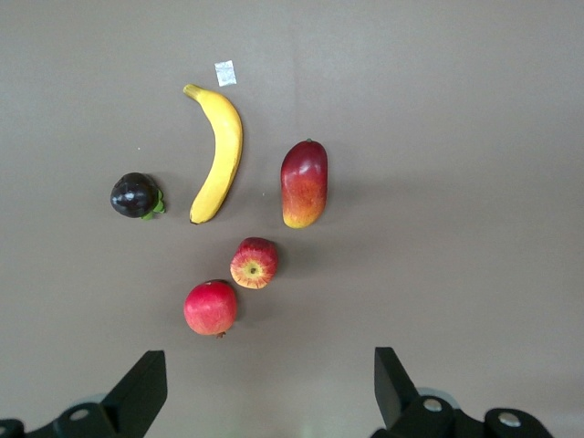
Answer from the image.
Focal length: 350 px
Question: By how much, and which way, is the pomegranate off to the side of the gripper (inches)? Roughly is fine.
Answer: I'd say 4 inches left.

Question: Looking at the image, is the apple seen at [254, 264] situated on the gripper's left or right?
Answer: Left!

Question: Estimate the left/right move needed to align the gripper with the small white tag. Report lengths in inches. Roughly is fine.
Answer: Just about 3 inches left.

Question: How far must you still advance to be level with the apple seen at [254, 264] (inches)? Roughly is fine.
Answer: 13 inches in the pointing direction.

Question: From the tips of the fingers, how far forward along the approach axis is the pomegranate (inches)? Roughly is fine.
Answer: 13 inches along the approach axis.

Question: How much more forward travel do the fingers need to be level with the small white tag (inches)? Roughly is fine.
Answer: Approximately 13 inches.

